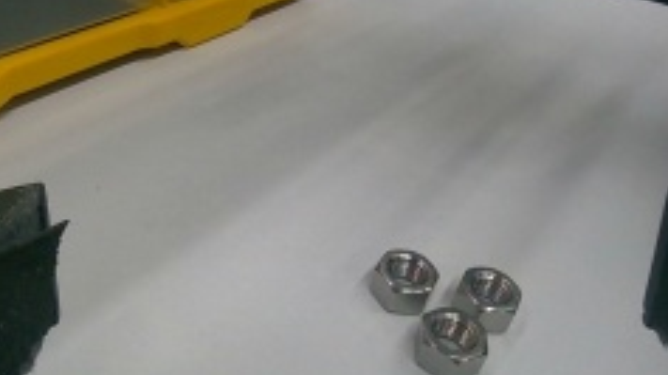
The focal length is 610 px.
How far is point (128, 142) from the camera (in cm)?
28.0
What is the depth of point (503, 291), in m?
0.22
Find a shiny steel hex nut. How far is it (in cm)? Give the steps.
Pixel: (483, 297)
Edges: (461, 285), (514, 311)
Span in the image = sqrt((514 - 461)**2 + (311 - 285)**2) = 59 px
Actual span ~ 1.9 cm
Distance from the camera = focal length * actual span / span in the image = 610 * 1.9 / 59 = 19.6 cm
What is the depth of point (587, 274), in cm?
24.8
